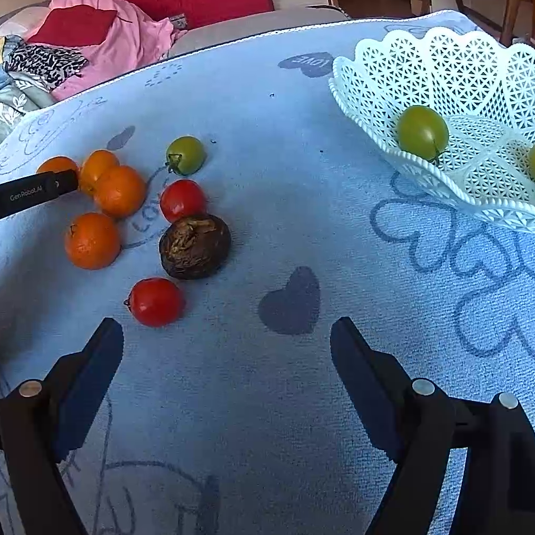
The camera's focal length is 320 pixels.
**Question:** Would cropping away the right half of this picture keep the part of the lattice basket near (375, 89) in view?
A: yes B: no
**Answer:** B

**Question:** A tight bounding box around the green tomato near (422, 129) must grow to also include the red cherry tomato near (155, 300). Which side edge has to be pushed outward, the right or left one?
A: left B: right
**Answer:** A

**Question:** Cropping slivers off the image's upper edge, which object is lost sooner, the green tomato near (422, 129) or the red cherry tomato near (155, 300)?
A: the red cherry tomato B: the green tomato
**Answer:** B

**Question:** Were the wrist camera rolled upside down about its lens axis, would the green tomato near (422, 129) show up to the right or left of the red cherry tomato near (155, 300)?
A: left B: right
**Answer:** A

